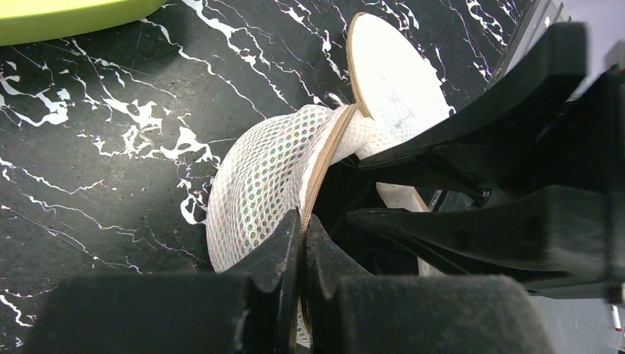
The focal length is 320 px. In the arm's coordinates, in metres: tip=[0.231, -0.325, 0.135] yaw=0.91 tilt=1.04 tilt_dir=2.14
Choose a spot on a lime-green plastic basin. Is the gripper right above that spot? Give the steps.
Lime-green plastic basin: pixel (35, 20)
Spot straight below the gripper: (231, 214)
Gap right in the picture ≈ -0.116 m
Gap up in the picture ≈ 0.095 m
Picture right, in the arm's axes = (cos(yaw), sin(yaw)) = (cos(0.91), sin(0.91)) = (0.614, 0.790)
Picture up, in the arm's axes = (-sin(yaw), cos(yaw)) = (-0.790, 0.614)
Move = gap right · picture right + gap up · picture up = -0.116 · (0.614, 0.790) + 0.095 · (-0.790, 0.614) = (-0.146, -0.033) m
Target = tip + move = (0.231, -0.325) + (-0.146, -0.033) = (0.085, -0.358) m
Length of the move = √((-0.146)² + (-0.033)²) = 0.150 m
Lined up (within 0.02 m)? 0.150 ≥ 0.02, so no
